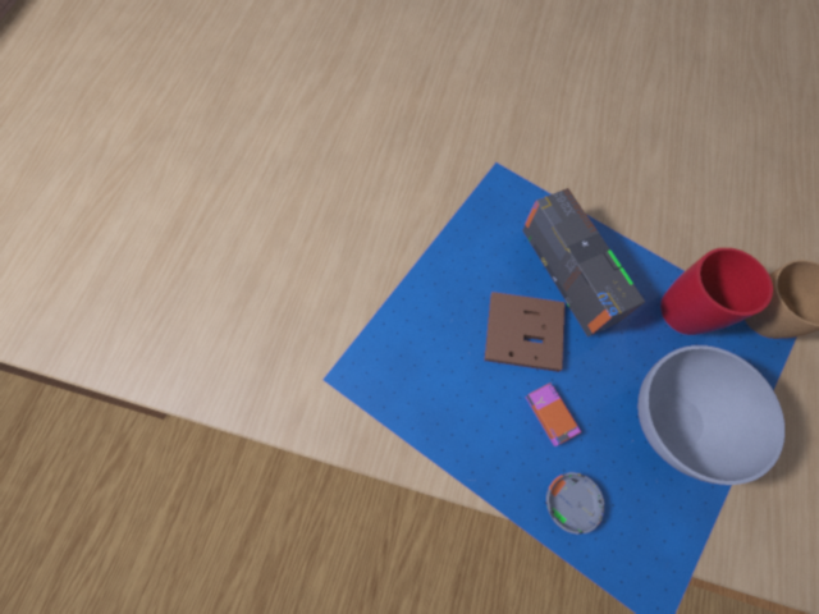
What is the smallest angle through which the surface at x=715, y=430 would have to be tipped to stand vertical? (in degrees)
46 degrees
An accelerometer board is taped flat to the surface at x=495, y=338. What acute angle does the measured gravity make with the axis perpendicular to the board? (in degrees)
1 degree
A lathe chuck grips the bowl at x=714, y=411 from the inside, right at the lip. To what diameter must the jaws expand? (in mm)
114 mm
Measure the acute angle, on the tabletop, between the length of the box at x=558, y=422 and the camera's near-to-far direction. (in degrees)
29 degrees
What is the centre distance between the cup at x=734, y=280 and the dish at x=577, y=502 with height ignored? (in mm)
245 mm
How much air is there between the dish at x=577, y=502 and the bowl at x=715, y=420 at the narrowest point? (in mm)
61 mm
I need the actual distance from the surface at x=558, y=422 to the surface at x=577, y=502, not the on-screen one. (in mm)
73 mm
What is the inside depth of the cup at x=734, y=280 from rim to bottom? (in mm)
78 mm
